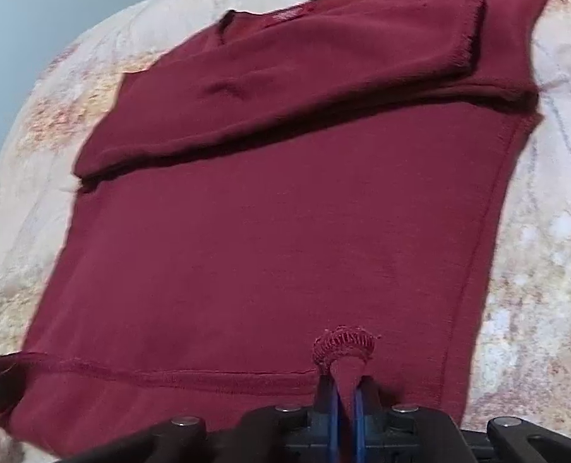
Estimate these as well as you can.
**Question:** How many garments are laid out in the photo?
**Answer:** Just one

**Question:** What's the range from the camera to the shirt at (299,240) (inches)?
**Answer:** 10.7 inches

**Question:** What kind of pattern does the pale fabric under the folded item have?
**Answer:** Blotchy, faded floral-like print

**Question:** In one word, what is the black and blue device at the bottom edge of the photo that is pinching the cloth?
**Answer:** Gripper

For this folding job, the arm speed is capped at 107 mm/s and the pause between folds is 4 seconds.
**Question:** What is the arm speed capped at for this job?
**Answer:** The arm speed is capped at 107 mm/s.

